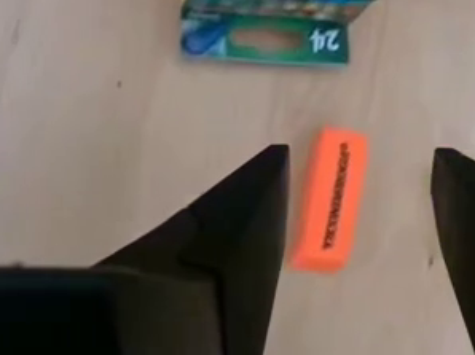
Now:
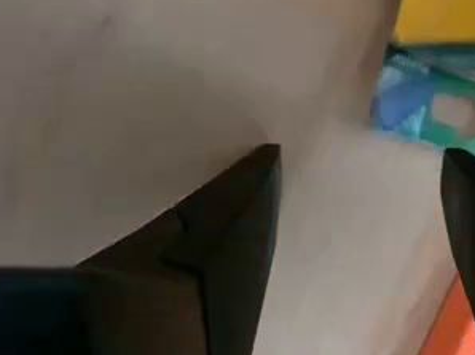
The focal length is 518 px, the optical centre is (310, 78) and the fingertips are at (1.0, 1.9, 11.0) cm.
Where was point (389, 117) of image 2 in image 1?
[195, 47]
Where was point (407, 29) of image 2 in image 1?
out of view
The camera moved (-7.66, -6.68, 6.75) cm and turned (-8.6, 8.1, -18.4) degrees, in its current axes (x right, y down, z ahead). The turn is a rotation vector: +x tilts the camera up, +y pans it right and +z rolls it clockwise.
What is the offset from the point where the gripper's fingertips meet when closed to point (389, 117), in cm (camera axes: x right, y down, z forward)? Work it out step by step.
In image 1: (195, 47)
Lens distortion: small
With the camera's turn undone = (195, 47) rotated by (8.6, -8.1, 18.4) degrees = (142, -84)
Disparity in x = 142 − 389 = -247 px
Pixels from centre = 142 − 310 = -168 px
Depth = (focal length × move right − pixels from centre × move ahead) / disparity = (518 × (-7.66) − (-168) × 6.75) / (-247) = (-3967.88 − (-1134)) / (-247) = -2833.88 / (-247) = 11.5 cm
Right of the camera = (x − centre x) × depth / focal length = (389 − 310) × 11.5 / 518 = 1.8 cm
Down from the camera = (y − centre y) × depth / focal length = (117 − 78) × 11.5 / 518 = 0.9 cm
From the fingertips = (right, down, depth) − fingertips = (1.8, 0.9, 11.5) − (1.0, 1.9, 11.0) = (0.8, -1.0, 0.5) cm
Between the fingers? maybe
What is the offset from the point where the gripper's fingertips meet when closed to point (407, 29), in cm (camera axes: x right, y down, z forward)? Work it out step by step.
In image 1: out of view, so can't triangulate
Depth ≈ 11.0 cm
Right of the camera = (x − centre x) × depth / focal length = (407 − 310) × 11.0 / 518 = 2.1 cm
Down from the camera = (y − centre y) × depth / focal length = (29 − 78) × 11.0 / 518 = -1.0 cm
From the fingertips = (right, down, depth) − fingertips = (2.1, -1.0, 11.0) − (1.0, 1.9, 11.0) = (1.1, -2.9, 0.0) cm
Between the fingers? no
